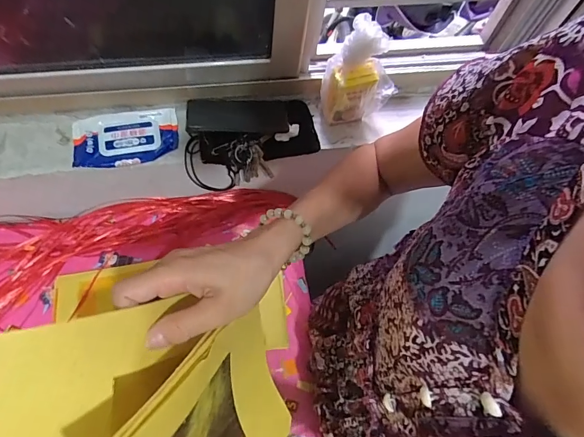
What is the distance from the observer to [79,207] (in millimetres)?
711

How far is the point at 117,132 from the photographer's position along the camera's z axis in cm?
61.9

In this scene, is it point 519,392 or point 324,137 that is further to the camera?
point 324,137

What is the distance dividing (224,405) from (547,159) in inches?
11.51

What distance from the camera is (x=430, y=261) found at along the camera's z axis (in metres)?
0.278

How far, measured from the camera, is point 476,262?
0.253 m

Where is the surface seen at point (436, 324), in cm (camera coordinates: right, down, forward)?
(9.4, 6.9, 26.9)

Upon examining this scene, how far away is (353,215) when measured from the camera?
0.429 m

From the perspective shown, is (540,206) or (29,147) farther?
(29,147)

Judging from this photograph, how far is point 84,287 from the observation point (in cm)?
64.6

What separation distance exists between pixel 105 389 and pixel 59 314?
0.459 metres

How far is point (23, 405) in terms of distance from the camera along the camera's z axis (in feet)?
0.744

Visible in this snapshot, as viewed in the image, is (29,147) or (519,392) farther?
(29,147)

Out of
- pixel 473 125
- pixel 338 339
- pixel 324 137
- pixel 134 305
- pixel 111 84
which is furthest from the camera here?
pixel 324 137

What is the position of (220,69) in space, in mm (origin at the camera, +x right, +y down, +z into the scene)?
(-117, -241, 605)

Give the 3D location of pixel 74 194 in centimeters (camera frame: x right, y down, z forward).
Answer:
(-39.1, -4.4, 66.9)

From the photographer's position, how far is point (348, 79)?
0.593 m

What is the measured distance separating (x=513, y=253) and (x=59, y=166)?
2.081 feet

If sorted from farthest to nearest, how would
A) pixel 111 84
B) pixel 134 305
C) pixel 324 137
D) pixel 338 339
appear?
pixel 324 137 → pixel 111 84 → pixel 338 339 → pixel 134 305

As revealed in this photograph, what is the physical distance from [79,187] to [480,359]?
0.643 meters

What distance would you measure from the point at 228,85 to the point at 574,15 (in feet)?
1.797

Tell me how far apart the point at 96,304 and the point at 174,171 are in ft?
0.835

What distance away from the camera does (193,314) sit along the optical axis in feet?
0.920
